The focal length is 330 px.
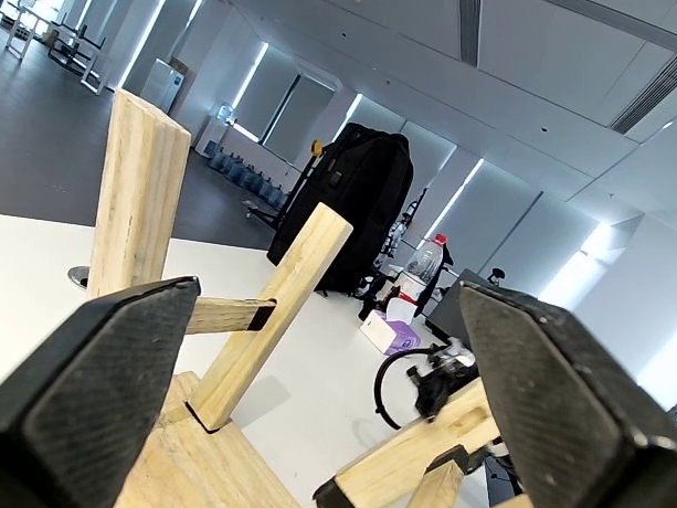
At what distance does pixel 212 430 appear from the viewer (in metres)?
0.280

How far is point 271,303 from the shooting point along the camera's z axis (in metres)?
0.272

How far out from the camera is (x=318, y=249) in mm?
270

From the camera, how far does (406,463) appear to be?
0.253 m

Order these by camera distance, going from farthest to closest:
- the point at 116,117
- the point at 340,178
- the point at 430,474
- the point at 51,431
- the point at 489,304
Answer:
the point at 340,178 → the point at 430,474 → the point at 116,117 → the point at 489,304 → the point at 51,431

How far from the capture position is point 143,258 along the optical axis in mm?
163

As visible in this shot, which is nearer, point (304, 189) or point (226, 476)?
point (226, 476)

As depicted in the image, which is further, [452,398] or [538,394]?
[452,398]

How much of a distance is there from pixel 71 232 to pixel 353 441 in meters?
0.478

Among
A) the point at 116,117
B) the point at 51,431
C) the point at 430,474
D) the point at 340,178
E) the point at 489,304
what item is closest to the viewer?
the point at 51,431

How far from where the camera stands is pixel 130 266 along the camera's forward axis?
0.531 feet

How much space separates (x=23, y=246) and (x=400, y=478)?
0.464 m

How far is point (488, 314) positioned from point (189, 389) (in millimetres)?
307

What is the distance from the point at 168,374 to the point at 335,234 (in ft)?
0.641

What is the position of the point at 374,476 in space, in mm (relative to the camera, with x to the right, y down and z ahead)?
(29, 177, 257)

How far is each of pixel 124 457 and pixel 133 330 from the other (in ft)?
0.080

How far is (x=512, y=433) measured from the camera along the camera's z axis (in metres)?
0.068

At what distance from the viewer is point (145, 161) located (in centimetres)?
15.7

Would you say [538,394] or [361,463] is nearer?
[538,394]

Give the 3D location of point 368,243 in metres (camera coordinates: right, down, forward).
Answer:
(0.078, -0.027, 0.883)

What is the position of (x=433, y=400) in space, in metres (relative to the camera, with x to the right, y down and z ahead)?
(0.077, 0.118, 0.264)

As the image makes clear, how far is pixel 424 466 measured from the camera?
252 mm

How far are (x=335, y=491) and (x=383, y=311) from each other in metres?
0.613
